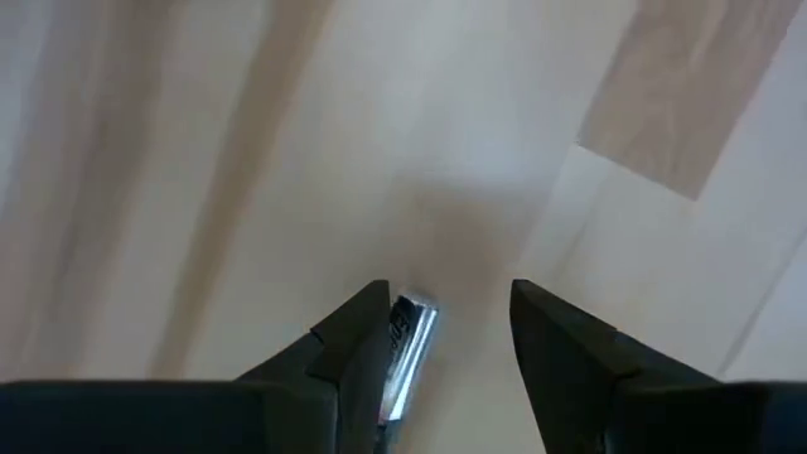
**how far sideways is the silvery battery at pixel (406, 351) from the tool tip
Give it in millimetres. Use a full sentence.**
With respect to the gripper tips, the lateral displacement of the silvery battery at pixel (406, 351) is 11 millimetres to the left.

